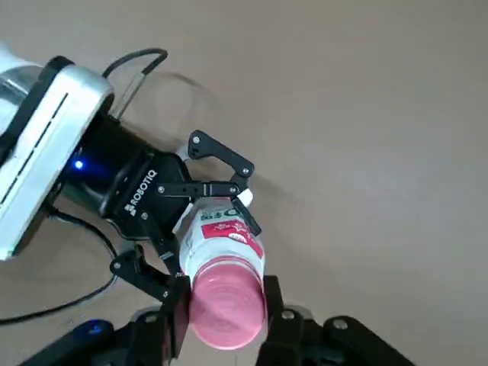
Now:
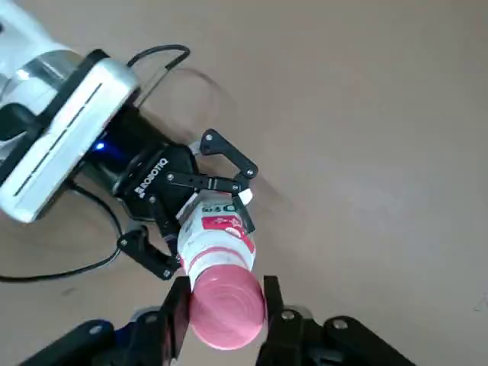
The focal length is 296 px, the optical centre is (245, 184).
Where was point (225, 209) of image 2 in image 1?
[226, 214]
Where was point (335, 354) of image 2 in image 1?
on the gripper
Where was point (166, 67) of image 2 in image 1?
[143, 72]
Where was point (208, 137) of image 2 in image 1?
[195, 140]
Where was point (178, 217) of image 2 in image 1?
[174, 232]
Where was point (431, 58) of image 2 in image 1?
[421, 33]
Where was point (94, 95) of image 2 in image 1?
[61, 107]
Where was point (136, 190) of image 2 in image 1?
[126, 208]
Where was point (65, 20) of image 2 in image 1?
[31, 37]
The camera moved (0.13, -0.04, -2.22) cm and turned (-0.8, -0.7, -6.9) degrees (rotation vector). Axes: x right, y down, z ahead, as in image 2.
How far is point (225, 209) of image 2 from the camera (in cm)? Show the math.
Match in image 1: (226, 214)
Lens distortion: small
Corrected for the turn = (226, 214) rotated by (0.8, 0.7, 6.9) degrees = (226, 208)
Disparity in x = 226 - 225 = 1 px, too small to triangulate
Depth by eye ≈ 24.6 cm
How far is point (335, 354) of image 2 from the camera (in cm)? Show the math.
Match in image 1: it moves with the camera, so can't triangulate
Depth by eye ≈ 9.5 cm
